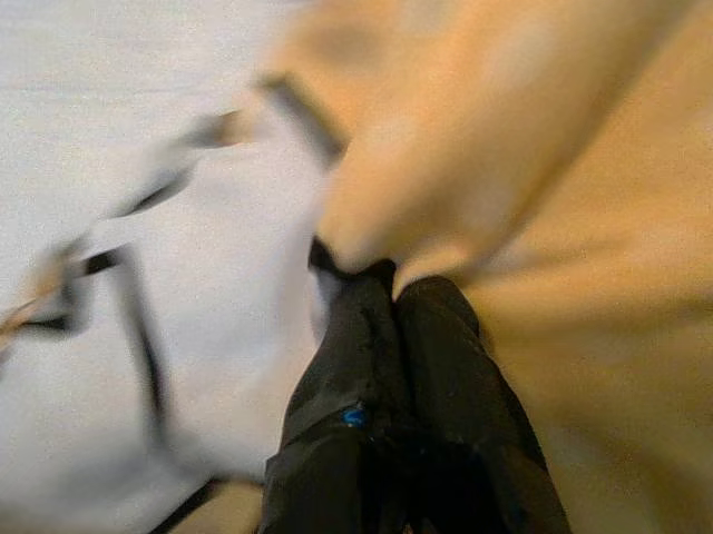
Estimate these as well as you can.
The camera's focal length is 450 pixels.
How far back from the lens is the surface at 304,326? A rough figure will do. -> 10 cm
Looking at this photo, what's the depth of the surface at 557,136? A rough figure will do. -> 8 cm
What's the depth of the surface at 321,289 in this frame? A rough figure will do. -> 9 cm
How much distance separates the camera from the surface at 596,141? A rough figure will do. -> 8 cm
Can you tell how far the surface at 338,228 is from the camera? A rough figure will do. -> 9 cm
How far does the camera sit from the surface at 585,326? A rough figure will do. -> 8 cm
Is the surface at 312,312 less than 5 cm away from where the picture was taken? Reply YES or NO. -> NO
